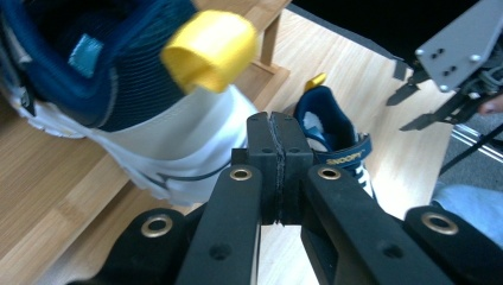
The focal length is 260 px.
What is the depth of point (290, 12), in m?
0.530
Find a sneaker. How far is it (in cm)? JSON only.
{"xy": [341, 146], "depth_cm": 32.3}
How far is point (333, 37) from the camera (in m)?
0.507
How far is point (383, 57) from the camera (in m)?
0.491
